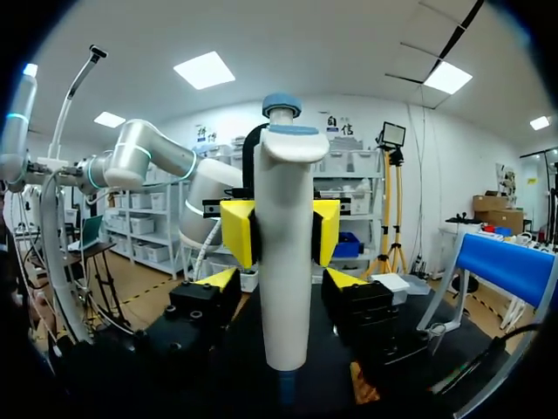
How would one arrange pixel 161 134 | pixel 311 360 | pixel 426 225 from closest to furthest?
pixel 311 360
pixel 161 134
pixel 426 225

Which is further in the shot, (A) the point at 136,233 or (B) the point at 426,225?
(A) the point at 136,233

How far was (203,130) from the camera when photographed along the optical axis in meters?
2.609

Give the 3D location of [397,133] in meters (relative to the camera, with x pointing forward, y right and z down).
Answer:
(1.424, 1.095, -0.678)

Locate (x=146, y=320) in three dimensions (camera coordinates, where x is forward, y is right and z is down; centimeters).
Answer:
(108.3, -125.6, 107.9)

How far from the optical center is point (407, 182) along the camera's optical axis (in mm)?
2092

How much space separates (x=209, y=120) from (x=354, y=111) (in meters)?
2.222

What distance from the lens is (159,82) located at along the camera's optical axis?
5.331 feet

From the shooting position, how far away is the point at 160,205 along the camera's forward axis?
6.980 feet

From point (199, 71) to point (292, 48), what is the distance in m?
1.111

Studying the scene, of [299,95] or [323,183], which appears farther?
[299,95]

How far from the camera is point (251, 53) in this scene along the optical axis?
1457mm

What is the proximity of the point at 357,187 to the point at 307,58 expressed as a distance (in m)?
1.498

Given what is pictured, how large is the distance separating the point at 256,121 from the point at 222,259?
1.951 metres

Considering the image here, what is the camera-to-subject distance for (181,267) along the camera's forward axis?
2.285 meters

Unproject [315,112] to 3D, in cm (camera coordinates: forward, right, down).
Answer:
(230.7, 44.8, -127.3)

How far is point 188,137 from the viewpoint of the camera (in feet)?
8.715

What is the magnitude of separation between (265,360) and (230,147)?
209.5 centimetres

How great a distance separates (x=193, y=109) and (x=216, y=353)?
3.295m

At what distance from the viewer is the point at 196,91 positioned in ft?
6.765

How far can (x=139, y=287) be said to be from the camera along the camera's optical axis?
1.635m

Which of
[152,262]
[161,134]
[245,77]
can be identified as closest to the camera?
[161,134]

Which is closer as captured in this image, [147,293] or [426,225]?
[147,293]
